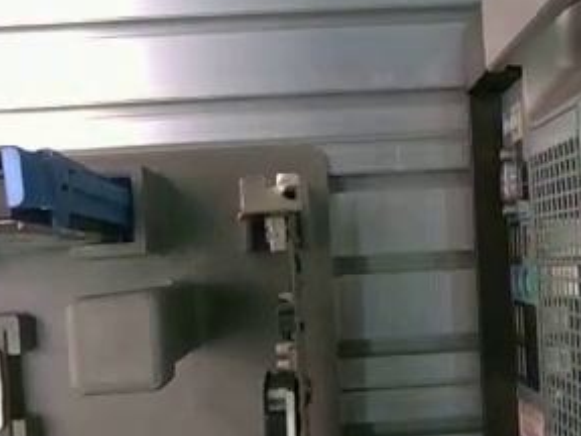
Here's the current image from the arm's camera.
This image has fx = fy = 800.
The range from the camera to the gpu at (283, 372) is 12 in.
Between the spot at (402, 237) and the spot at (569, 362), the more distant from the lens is the spot at (402, 237).
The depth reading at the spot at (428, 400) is 15 in.
